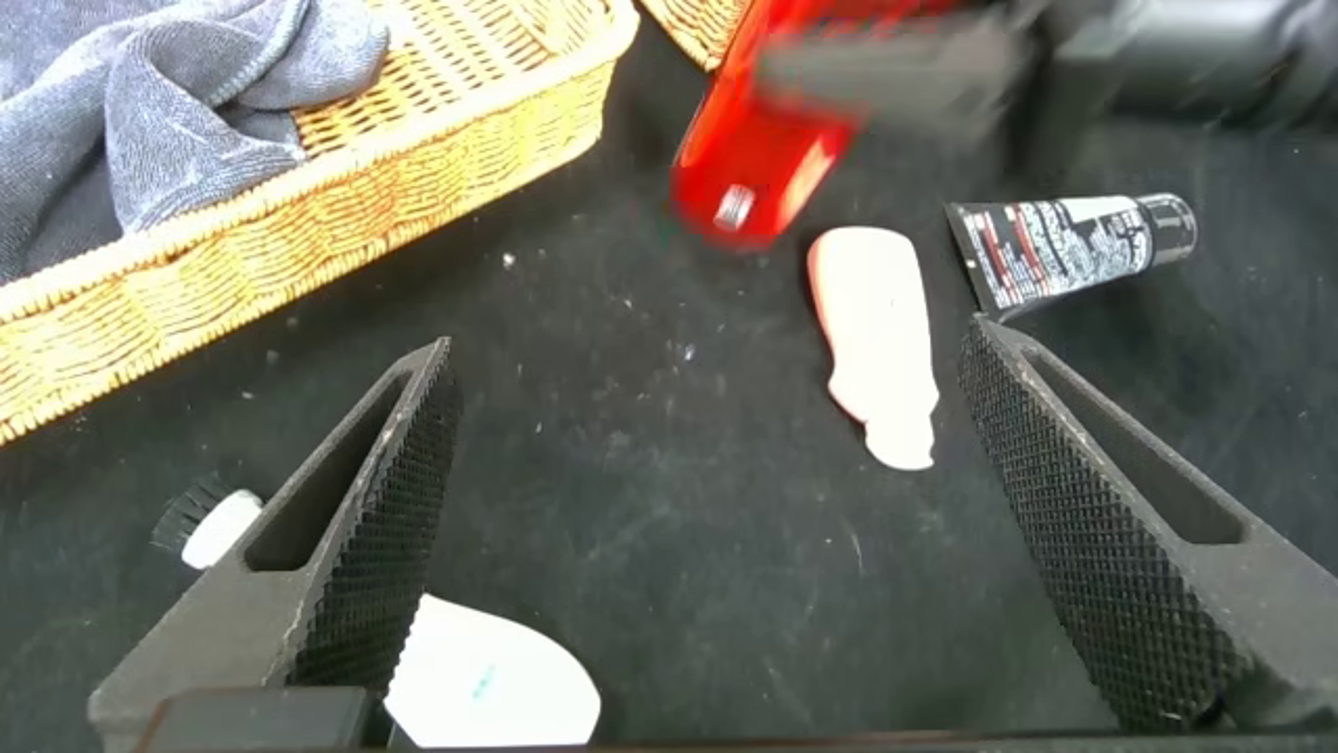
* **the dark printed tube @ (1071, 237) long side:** 12.9 cm
